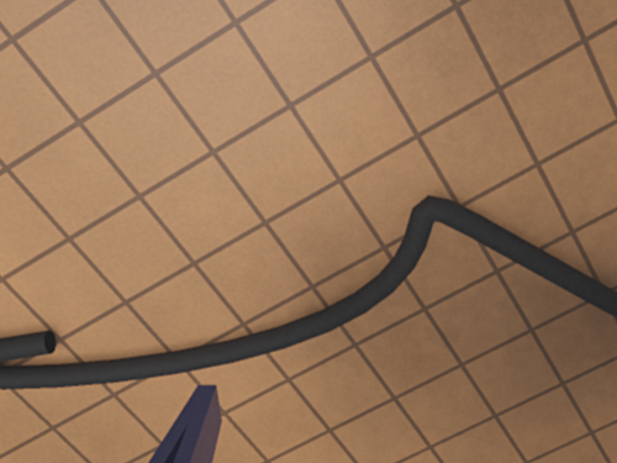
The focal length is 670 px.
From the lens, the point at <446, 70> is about 5.3 inches away.
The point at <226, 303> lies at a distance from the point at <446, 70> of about 2.9 inches.
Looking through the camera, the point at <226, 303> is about 6.4 inches away.
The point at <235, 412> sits 6.9 inches from the camera.
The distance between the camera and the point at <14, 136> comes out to 5.7 inches.
